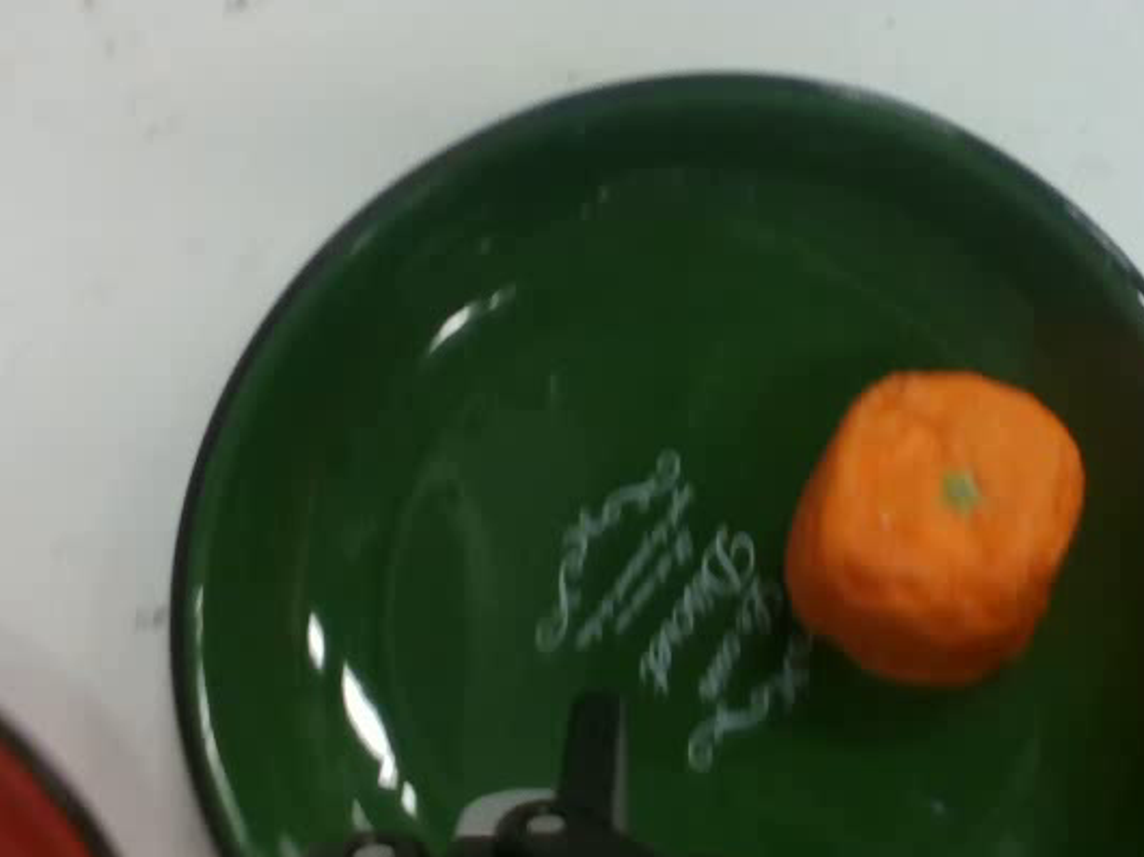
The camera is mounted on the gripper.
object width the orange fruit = 0.05 m
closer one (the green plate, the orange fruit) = the orange fruit
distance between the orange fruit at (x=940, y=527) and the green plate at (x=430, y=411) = 0.13 m
